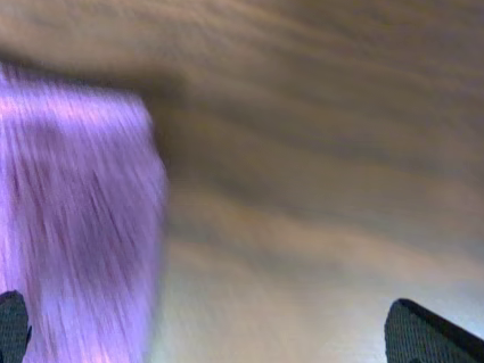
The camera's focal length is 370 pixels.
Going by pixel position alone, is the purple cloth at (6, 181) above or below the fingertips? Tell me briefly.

In the image, the purple cloth at (6, 181) is above the fingertips.

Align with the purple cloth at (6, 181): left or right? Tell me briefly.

Left, that's it.

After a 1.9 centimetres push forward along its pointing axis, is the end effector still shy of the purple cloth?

yes

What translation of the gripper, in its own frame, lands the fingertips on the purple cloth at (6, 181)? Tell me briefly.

Move 6.5 centimetres left, 2.4 centimetres up and 3.8 centimetres forward.

